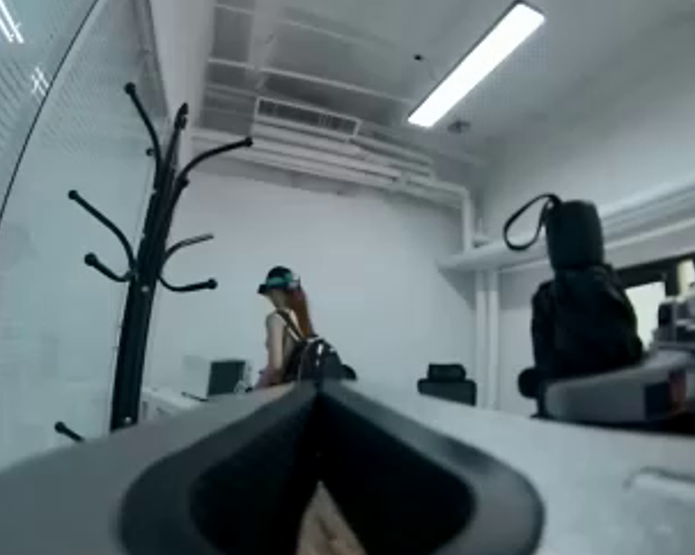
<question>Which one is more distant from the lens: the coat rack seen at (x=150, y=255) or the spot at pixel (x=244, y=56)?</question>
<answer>The spot at pixel (x=244, y=56) is more distant.</answer>
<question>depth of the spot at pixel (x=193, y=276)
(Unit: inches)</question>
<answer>Estimated at 121 in.</answer>
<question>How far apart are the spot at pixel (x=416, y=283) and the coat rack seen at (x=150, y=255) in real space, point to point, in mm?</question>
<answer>approx 3557 mm</answer>
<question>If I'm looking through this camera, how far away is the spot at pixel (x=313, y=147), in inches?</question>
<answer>Approximately 122 in.</answer>
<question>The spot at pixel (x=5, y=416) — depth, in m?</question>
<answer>That's 0.62 m.</answer>
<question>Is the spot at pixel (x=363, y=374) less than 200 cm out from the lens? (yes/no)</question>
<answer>No.</answer>
